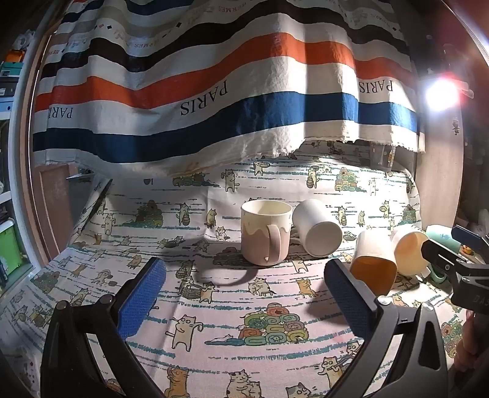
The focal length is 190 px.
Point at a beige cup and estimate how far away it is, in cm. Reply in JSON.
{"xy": [265, 220], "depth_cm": 26.1}
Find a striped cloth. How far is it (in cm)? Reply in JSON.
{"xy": [170, 87], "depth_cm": 33.6}
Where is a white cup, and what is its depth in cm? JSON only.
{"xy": [320, 231], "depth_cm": 29.1}
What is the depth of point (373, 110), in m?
0.38
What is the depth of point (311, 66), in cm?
31.6
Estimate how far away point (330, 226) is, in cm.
28.7
